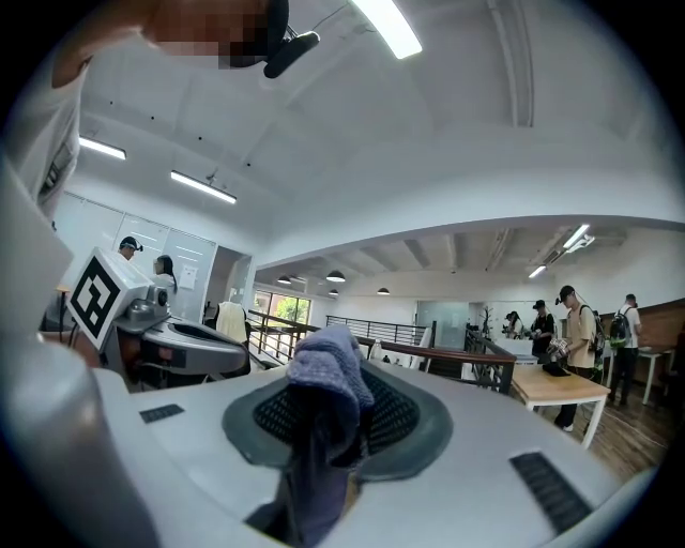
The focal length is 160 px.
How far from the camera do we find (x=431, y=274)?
571.6cm

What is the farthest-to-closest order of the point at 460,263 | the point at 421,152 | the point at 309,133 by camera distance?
the point at 460,263
the point at 309,133
the point at 421,152

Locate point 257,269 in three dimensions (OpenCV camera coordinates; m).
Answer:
(-2.151, -0.295, 3.802)

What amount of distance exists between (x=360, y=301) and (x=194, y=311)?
5.861 meters

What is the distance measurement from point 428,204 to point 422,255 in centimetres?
404.9

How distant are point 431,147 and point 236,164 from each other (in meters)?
3.220

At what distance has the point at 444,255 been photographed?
15.682ft

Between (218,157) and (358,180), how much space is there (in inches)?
99.44

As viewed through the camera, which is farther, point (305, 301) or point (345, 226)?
point (305, 301)

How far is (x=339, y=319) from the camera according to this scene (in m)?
7.380

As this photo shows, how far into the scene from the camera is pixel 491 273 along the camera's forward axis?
441.1 cm

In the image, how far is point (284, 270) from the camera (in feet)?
19.548

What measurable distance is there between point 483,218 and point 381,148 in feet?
6.243

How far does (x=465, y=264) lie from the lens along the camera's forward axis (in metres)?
4.842

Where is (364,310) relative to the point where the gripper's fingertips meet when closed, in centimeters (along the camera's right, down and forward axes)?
(96.7, 126.6, 683.6)

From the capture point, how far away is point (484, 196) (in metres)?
1.130

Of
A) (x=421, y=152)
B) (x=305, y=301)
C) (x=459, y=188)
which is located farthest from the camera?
(x=305, y=301)

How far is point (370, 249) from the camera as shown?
5.166 meters

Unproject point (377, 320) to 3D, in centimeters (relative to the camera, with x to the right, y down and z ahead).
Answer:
(145.8, 166.7, 657.1)

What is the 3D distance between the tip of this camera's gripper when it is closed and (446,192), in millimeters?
1939

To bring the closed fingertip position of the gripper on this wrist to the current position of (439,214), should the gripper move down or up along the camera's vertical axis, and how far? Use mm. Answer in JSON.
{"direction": "up", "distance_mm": 706}

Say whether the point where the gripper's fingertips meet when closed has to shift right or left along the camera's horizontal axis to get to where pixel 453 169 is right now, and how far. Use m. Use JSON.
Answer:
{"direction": "right", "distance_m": 1.233}

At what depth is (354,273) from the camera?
6828mm

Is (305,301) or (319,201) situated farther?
(305,301)

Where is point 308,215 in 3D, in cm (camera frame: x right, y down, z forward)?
(-61.8, -119.7, 280.8)

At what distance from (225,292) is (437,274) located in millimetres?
7254

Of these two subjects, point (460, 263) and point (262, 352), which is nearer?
point (262, 352)
